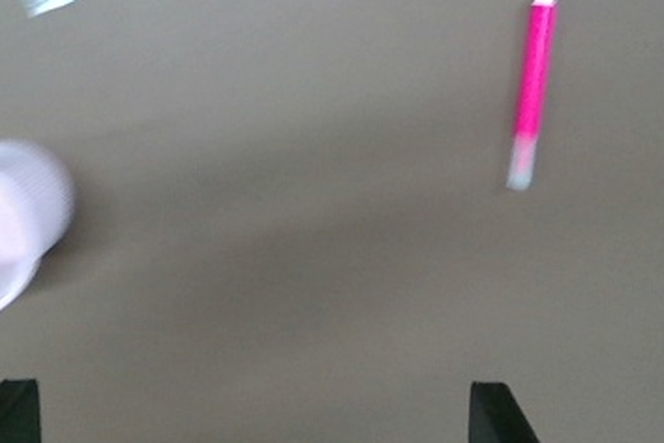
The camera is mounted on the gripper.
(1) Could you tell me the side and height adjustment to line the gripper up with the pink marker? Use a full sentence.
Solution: The end effector points straight at the pink marker after shifting 167 mm right and 71 mm up.
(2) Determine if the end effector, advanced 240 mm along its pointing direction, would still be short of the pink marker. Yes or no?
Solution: Yes.
